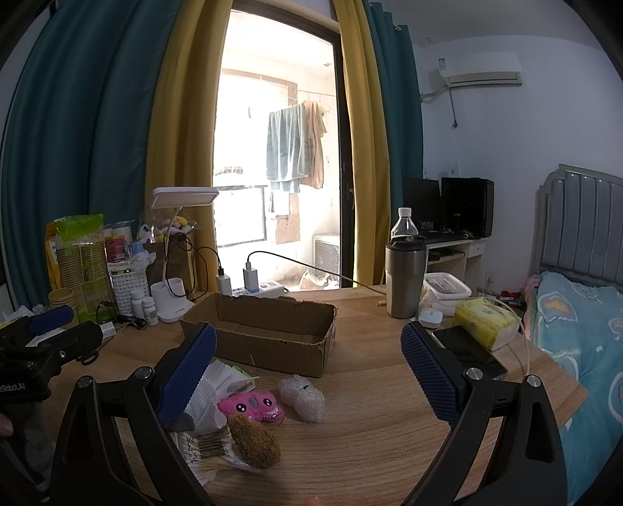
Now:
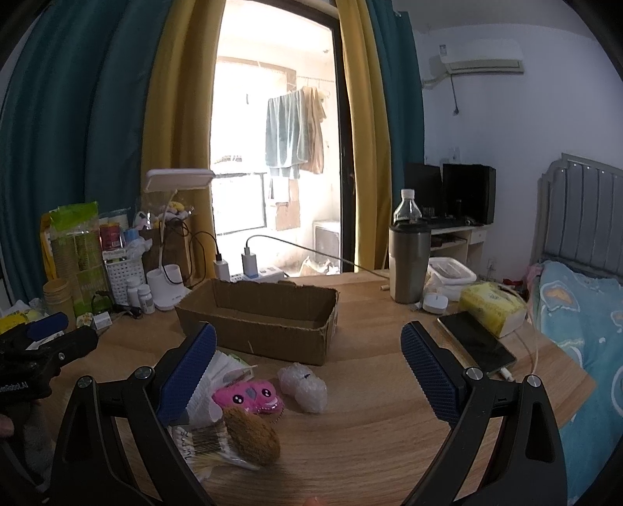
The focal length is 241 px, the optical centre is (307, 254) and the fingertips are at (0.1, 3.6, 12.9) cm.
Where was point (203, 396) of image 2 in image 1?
[209, 405]
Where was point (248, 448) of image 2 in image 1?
[251, 452]
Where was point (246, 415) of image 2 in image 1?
[249, 422]
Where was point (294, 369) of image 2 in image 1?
[294, 381]
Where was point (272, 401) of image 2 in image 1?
[273, 410]
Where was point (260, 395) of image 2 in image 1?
[261, 405]
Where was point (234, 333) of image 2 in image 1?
[236, 346]
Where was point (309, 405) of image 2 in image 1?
[308, 414]
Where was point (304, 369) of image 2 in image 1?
[303, 380]
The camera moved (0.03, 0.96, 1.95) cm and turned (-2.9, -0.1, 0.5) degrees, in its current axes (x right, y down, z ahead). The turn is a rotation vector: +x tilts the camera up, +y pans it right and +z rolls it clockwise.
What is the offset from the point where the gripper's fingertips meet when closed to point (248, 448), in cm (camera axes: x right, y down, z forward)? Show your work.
Same point in image 1: (251, 452)
Lens distortion: too large to triangulate
Depth ≈ 14.8 cm
Right of the camera ≈ -5.0 cm
Down from the camera ≈ 16.3 cm
From the fingertips = (right, down, depth) - fingertips = (-5.0, 16.3, 14.8) - (0.1, 3.6, 12.9) = (-5.1, 12.7, 1.9) cm
Would the fingertips close on that exact spot? no
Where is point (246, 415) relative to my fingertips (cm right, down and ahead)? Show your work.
Same point in image 1: (249, 422)
Lens distortion: too large to triangulate
Depth ≈ 17.0 cm
Right of the camera ≈ -5.4 cm
Down from the camera ≈ 14.0 cm
From the fingertips = (right, down, depth) - fingertips = (-5.4, 14.0, 17.0) - (0.1, 3.6, 12.9) = (-5.5, 10.4, 4.1) cm
Would the fingertips close on that exact spot? no
